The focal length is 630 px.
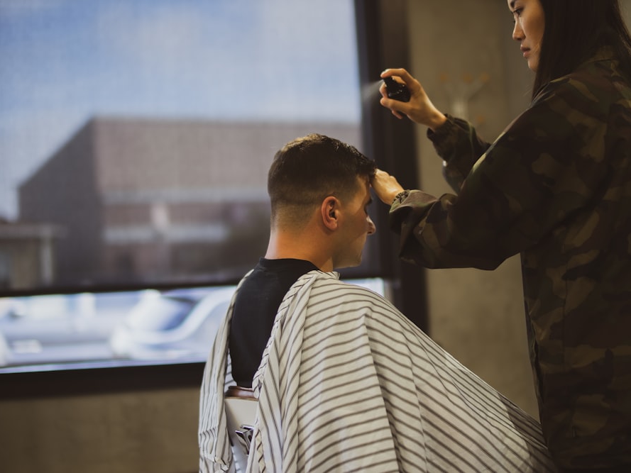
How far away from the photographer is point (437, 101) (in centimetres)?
346

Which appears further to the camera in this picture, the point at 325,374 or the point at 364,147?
the point at 364,147

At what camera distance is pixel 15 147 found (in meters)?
3.02

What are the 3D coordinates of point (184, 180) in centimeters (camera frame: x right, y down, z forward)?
(-66, -28, 318)

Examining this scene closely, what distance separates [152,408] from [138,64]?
1683mm

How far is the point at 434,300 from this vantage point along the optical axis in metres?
3.38

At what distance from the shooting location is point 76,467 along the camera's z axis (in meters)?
2.98

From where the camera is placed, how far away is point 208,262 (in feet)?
10.4

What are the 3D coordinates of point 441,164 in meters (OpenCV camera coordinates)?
(0.68, -0.39, 3.39)

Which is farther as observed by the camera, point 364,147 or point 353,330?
point 364,147

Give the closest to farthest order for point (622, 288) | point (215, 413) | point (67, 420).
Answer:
point (622, 288), point (215, 413), point (67, 420)

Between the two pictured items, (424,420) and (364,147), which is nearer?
(424,420)

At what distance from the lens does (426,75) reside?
3455 millimetres

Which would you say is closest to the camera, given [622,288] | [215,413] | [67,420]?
[622,288]

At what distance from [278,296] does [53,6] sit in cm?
241

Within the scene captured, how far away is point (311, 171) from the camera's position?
1542mm

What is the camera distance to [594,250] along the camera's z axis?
1107mm

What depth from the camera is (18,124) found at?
3028 millimetres

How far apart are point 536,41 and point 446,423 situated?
0.79 metres

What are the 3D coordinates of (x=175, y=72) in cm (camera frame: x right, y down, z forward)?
(-70, -82, 319)

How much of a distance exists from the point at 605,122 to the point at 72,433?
8.94 feet

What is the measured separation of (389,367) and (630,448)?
1.44ft

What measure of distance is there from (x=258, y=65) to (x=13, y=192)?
4.42ft
